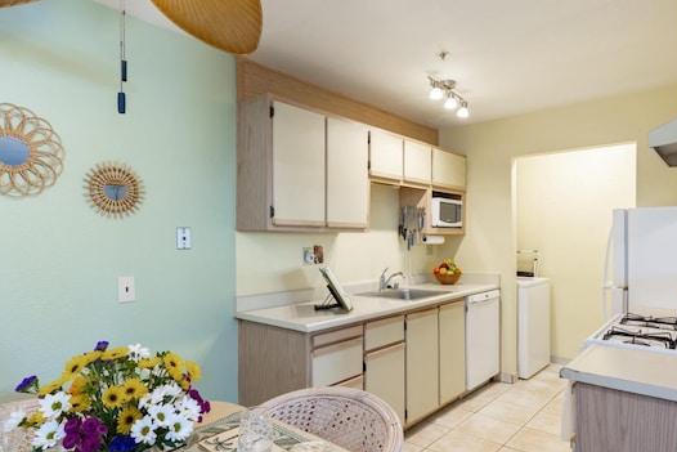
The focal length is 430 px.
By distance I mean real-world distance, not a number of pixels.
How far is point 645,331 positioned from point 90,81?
2.74 m

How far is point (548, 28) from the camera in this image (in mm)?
2246

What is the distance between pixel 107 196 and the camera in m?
2.02

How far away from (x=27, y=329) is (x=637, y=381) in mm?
2239

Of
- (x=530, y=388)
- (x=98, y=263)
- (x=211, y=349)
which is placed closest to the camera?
(x=98, y=263)

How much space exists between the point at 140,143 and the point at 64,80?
0.40m

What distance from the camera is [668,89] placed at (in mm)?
3058

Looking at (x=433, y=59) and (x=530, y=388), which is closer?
(x=433, y=59)

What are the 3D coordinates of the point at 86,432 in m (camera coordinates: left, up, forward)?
(0.46, -0.38, 0.79)

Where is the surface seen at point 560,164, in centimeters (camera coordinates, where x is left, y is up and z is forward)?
(-226, 63, 439)

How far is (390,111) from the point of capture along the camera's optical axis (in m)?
3.65

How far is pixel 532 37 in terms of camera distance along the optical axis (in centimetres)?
235

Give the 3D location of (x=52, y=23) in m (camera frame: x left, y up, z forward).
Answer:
(1.23, 0.87, 1.87)

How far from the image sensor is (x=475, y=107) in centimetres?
357

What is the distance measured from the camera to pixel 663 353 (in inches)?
62.0

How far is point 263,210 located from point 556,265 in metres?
3.31

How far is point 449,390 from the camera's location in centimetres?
321

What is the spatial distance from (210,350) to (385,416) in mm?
1410

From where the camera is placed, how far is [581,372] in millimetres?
1398

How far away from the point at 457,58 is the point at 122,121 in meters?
1.90

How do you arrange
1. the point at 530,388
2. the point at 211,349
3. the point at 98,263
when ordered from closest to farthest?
1. the point at 98,263
2. the point at 211,349
3. the point at 530,388

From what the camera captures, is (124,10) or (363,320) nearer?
(124,10)

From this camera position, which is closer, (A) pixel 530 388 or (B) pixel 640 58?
(B) pixel 640 58
